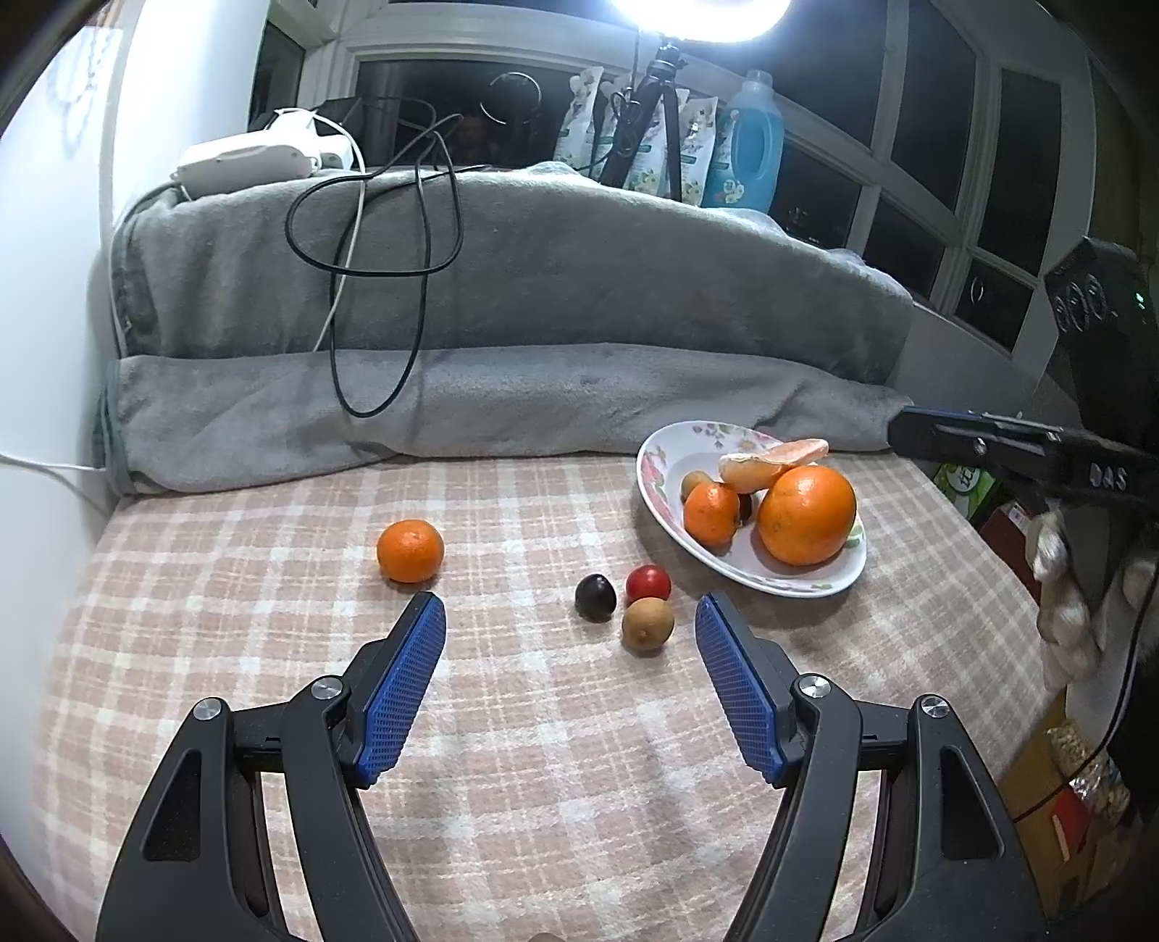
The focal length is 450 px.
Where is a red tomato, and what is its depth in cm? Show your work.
Location: (650, 580)
Edges: (625, 586), (670, 580)
Apparent size = √((670 − 625)² + (586 − 580)²) = 45 px
Real size ≈ 2.5 cm
Depth = focal length × real size / apparent size = 450 × 2.5 / 45 = 25.0 cm
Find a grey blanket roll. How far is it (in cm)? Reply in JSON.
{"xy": [190, 427], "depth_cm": 23.2}
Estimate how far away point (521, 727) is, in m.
0.18
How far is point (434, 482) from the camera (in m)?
0.29
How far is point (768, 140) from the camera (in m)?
0.50
